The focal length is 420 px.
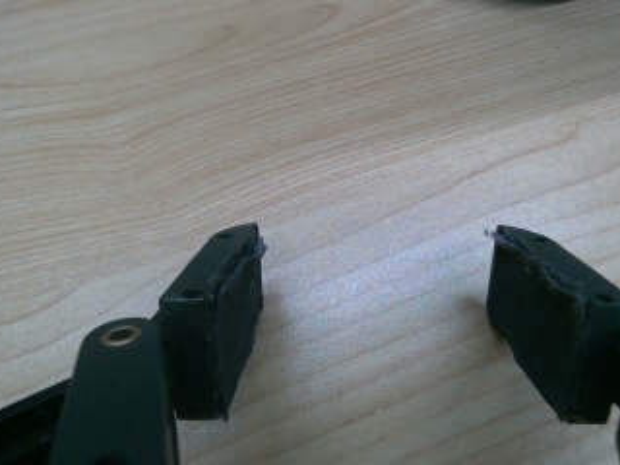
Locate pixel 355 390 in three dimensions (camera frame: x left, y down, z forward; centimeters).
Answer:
(-1.1, 3.7, 9.8)

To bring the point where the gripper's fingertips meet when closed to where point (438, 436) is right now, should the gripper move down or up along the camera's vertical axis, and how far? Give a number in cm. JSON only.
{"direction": "down", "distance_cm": 3.8}

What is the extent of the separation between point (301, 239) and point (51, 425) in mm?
71

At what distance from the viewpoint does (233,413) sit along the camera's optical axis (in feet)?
0.32

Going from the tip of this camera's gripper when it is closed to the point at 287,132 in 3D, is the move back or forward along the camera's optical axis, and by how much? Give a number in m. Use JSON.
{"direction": "forward", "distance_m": 0.027}

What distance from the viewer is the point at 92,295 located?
11.4 cm

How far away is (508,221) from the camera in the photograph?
0.12 meters

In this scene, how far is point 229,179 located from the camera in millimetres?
131

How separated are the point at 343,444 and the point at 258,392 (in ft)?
0.07

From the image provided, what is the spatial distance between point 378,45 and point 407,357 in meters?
0.12

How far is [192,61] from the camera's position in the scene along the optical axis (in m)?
0.16

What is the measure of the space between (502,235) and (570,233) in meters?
0.04

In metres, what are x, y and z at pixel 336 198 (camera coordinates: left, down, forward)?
(-0.008, -0.010, 0.126)

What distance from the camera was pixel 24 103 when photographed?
15.2cm

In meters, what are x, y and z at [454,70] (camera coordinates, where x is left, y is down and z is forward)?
(-0.053, -0.059, 0.151)

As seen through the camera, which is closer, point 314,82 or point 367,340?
point 367,340

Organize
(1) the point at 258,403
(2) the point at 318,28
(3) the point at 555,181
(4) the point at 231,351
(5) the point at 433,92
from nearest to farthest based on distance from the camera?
1. (4) the point at 231,351
2. (1) the point at 258,403
3. (3) the point at 555,181
4. (5) the point at 433,92
5. (2) the point at 318,28

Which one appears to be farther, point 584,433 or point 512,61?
point 512,61

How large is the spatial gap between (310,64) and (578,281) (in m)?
0.12

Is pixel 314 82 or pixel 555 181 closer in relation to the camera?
pixel 555 181

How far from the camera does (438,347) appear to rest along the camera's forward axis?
3.99 inches

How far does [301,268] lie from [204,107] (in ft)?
0.23

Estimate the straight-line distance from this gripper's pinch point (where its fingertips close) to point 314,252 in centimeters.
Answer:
1.6

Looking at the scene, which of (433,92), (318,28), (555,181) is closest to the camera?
(555,181)

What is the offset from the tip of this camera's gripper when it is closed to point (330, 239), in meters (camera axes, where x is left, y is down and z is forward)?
(0.011, -0.006, 0.006)

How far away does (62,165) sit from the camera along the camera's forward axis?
0.14 meters

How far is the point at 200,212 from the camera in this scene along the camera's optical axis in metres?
0.13
